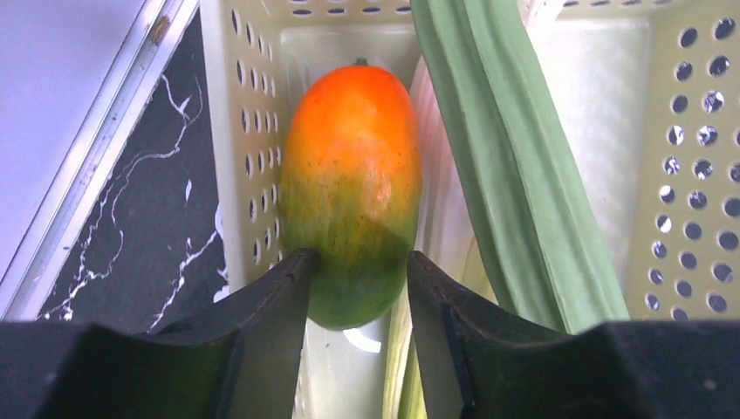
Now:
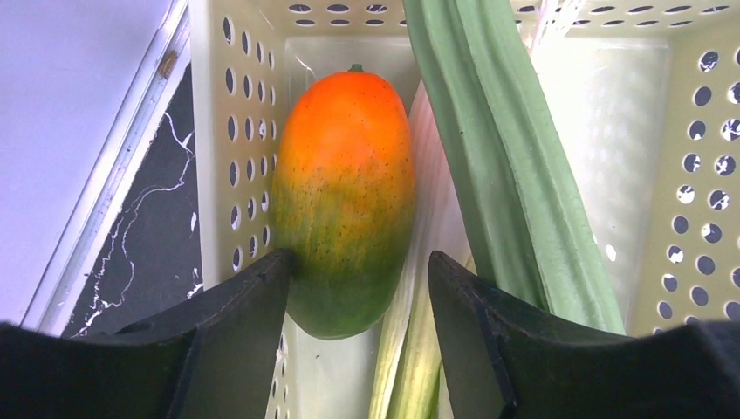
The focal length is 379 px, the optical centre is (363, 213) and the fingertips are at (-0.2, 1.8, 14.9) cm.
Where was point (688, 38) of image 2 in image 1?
[668, 17]
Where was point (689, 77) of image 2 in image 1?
[670, 53]
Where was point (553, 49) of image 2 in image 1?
[547, 30]
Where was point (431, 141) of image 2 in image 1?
[432, 122]
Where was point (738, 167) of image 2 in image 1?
[719, 137]
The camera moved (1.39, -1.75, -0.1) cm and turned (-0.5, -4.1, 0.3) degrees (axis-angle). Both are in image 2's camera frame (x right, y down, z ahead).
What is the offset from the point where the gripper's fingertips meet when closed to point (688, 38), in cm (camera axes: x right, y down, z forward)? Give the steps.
In image 1: (668, 17)
Lens distortion: small
Without the rotation = (668, 17) rotated by (0.5, 4.1, -0.3) degrees = (716, -2)
Disparity in y = -2 - 38 = -40 px
Pixels from centre = -2 - 213 = -215 px
Depth = (focal length * move down - pixels from centre * move ahead) / disparity = (379 * (-1.75) - (-215) * (-0.1)) / (-40) = (-663.25 - 21.5) / (-40) = -684.75 / (-40) = 17.1 cm
Right of the camera ~ 14.9 cm
Down from the camera ~ -8.0 cm
From the fingertips = (right, down, depth) - fingertips = (14.9, -8.0, 17.1) - (-0.2, 1.8, 14.9) = (15.1, -9.8, 2.2) cm
Between the fingers? no
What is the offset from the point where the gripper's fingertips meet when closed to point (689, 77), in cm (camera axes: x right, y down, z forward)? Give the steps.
In image 1: (670, 53)
Lens distortion: small
Without the rotation = (670, 53) rotated by (0.5, 4.1, -0.3) degrees = (718, 37)
Disparity in y = 37 - 77 = -40 px
Pixels from centre = 37 - 213 = -176 px
Depth = (focal length * move down - pixels from centre * move ahead) / disparity = (379 * (-1.75) - (-176) * (-0.1)) / (-40) = (-663.25 - 17.6) / (-40) = -680.85 / (-40) = 17.0 cm
Right of the camera ~ 14.9 cm
Down from the camera ~ -6.2 cm
From the fingertips = (right, down, depth) - fingertips = (14.9, -6.2, 17.0) - (-0.2, 1.8, 14.9) = (15.1, -8.0, 2.1) cm
Between the fingers? no
